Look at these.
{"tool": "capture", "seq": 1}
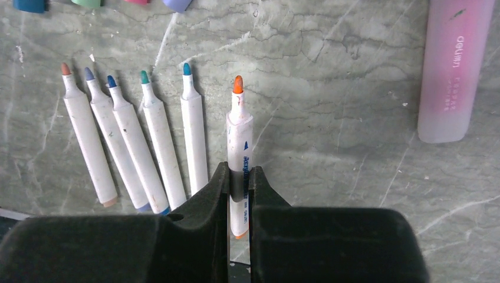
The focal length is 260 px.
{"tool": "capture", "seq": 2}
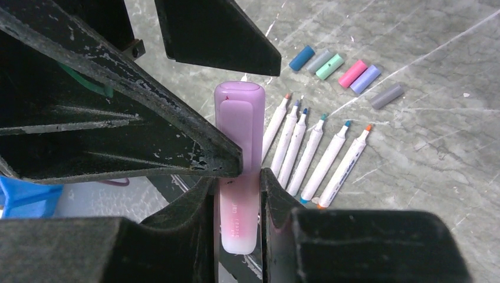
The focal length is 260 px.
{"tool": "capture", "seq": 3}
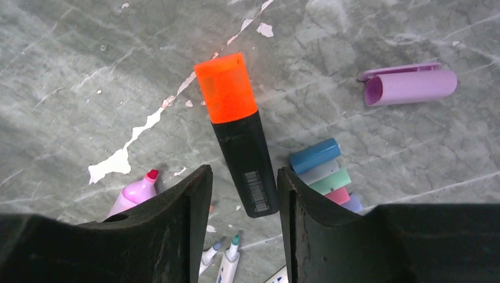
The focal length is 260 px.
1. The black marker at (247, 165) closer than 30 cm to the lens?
Yes.
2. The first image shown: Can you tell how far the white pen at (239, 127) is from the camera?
About 11.9 cm.
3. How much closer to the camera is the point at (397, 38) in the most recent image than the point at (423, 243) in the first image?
5.4 cm.
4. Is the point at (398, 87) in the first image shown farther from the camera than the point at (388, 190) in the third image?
No.
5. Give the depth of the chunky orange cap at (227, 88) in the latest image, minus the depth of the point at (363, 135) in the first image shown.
-2.6 cm.
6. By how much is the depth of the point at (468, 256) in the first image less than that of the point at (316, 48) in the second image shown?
9.5 cm.
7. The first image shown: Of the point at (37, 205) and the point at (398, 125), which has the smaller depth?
The point at (398, 125).
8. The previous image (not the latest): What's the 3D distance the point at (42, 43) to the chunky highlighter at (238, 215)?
About 9.7 cm.
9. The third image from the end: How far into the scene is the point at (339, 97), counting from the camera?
About 14.6 cm.
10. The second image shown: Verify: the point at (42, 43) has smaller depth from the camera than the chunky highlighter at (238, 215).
Yes.
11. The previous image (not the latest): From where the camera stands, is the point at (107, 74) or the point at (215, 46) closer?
The point at (107, 74).
